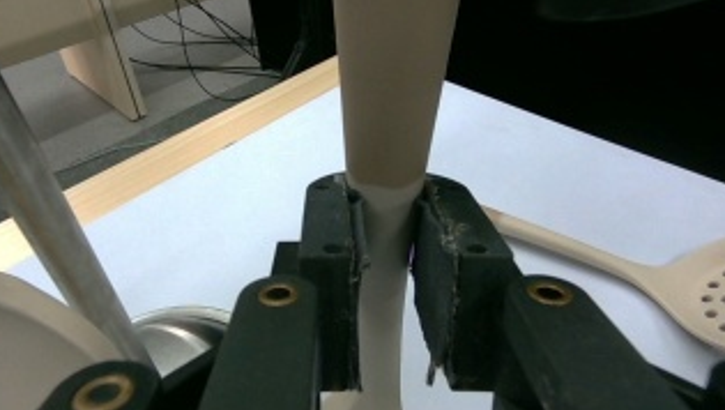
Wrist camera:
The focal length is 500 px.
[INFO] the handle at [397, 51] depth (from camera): 7.0 cm.
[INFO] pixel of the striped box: Not found.
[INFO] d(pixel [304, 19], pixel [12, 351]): 140.1 cm.
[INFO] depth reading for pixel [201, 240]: 38.3 cm.
